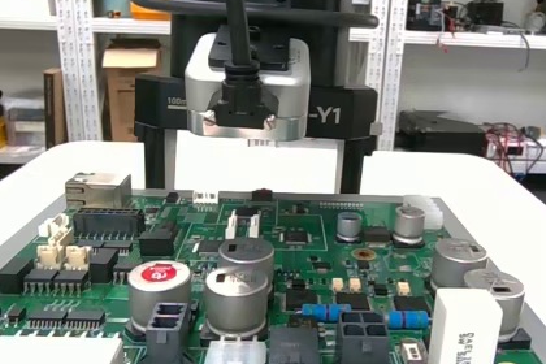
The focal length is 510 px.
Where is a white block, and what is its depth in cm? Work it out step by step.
Location: (466, 336)
Endpoints: (429, 338), (497, 347)
Apparent size = sqrt((497 - 429)^2 + (347 - 338)^2) = 69 px
Actual size ≈ 1.9 cm
Depth = focal length * actual size / apparent size = 510 * 1.9 / 69 = 14.0 cm
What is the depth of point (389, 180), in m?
0.745
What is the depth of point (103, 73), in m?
2.493
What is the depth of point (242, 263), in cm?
17.1
